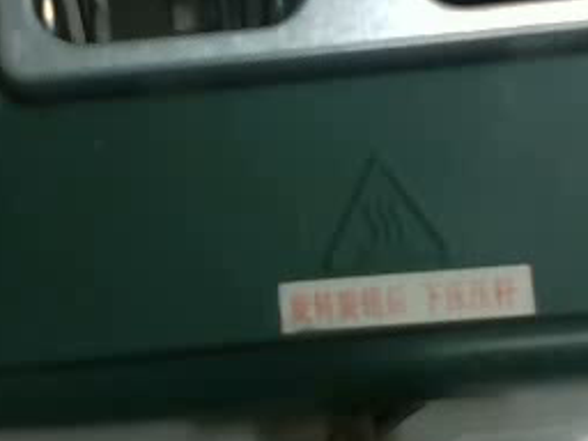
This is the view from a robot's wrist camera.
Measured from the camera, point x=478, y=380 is 17.2 centimeters away.
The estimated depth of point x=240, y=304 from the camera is 16.6 centimeters.
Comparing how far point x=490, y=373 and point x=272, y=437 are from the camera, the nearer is point x=490, y=373.
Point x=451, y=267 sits 16.9 centimeters from the camera.
